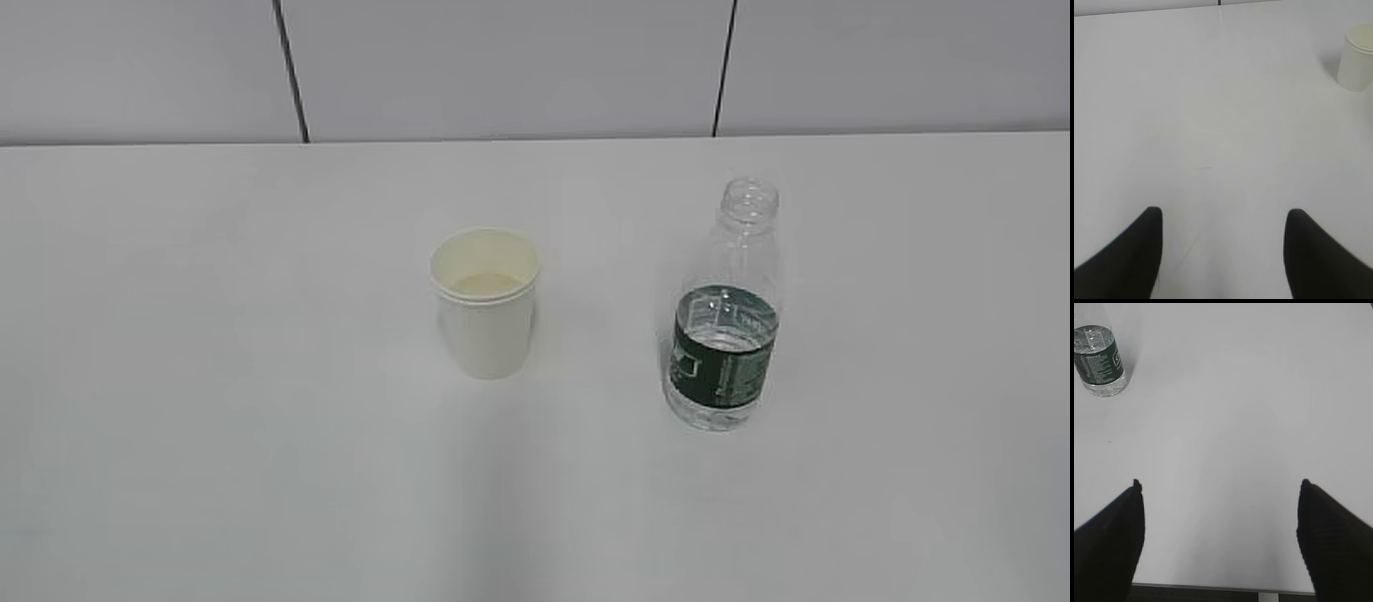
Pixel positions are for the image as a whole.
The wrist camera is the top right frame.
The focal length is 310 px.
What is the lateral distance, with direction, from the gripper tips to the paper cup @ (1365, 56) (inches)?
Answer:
8.1 in right
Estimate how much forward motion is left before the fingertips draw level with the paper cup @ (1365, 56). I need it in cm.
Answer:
36.0 cm
